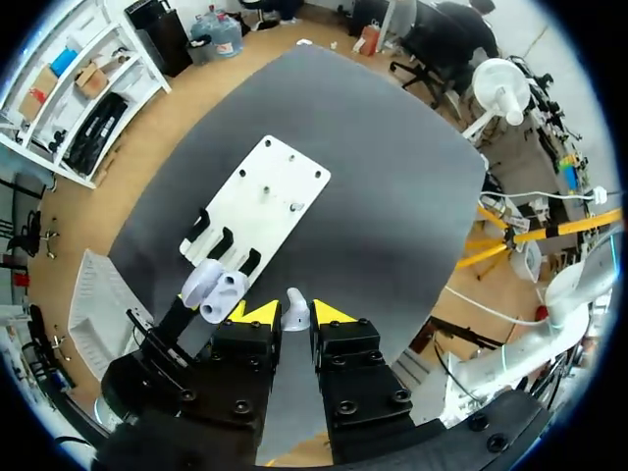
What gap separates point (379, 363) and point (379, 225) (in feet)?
1.13

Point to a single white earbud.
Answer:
[295,307]

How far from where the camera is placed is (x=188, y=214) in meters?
0.38

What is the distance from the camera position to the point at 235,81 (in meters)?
1.30

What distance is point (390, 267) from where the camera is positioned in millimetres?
369

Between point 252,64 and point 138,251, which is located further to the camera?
point 252,64

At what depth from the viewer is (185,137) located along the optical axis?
406mm

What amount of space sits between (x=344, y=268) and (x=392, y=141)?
301 mm

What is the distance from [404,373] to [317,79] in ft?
2.90

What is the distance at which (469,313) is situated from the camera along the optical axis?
1.08 meters

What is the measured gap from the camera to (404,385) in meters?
0.43

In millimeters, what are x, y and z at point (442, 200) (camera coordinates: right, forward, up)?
(316, 392, 63)

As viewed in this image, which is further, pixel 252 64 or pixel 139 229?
pixel 252 64

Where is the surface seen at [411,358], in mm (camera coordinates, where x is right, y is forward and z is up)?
(356, 512, -425)

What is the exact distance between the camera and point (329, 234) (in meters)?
0.38

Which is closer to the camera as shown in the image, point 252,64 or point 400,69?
point 252,64

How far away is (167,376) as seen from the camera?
5.05 inches

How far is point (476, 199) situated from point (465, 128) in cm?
164.5

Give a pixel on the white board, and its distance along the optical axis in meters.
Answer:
(266, 196), 0.378 meters
